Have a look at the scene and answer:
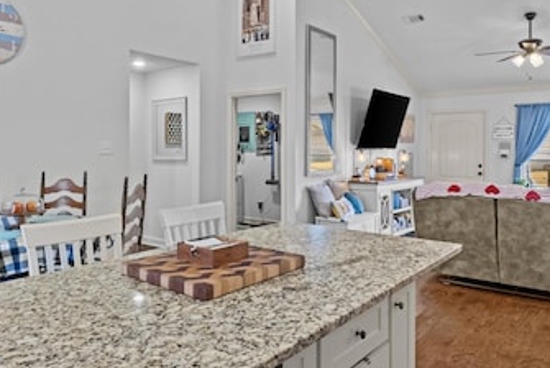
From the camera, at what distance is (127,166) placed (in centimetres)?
459

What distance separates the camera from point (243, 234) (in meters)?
2.29

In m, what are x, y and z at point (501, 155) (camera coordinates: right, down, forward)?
(3.54, -0.48, 8.09)

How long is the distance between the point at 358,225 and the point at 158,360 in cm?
470

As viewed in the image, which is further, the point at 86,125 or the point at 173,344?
the point at 86,125

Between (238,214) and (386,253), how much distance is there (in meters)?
3.94

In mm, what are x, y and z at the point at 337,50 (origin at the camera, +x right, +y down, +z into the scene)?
(723, -1591, 5832)

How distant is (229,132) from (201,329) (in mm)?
4378

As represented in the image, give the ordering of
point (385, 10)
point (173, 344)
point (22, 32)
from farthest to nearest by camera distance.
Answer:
point (385, 10) → point (22, 32) → point (173, 344)

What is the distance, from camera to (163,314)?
4.01ft

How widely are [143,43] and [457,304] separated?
3.54 m

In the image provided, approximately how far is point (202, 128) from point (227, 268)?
388cm

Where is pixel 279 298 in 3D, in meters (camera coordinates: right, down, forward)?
(0.01, 0.30, 1.35)

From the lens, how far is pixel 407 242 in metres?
2.13

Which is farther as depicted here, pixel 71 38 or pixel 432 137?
pixel 432 137

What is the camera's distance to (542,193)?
4.24 meters

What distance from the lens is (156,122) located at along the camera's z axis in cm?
594

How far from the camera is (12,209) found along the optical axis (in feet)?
10.2

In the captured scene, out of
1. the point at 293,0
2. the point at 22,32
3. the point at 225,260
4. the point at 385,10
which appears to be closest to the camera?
the point at 225,260

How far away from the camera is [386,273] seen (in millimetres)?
1617

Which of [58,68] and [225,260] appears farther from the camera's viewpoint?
[58,68]

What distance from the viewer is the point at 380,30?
6.66 meters

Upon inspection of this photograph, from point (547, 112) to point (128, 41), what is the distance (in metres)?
6.35
